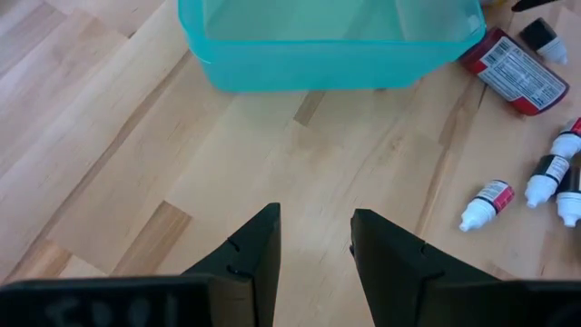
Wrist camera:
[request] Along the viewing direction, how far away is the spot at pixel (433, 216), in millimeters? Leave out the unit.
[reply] 220
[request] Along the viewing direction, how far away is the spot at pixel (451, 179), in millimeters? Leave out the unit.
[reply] 231
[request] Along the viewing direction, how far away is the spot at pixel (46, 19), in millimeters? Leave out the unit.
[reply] 205
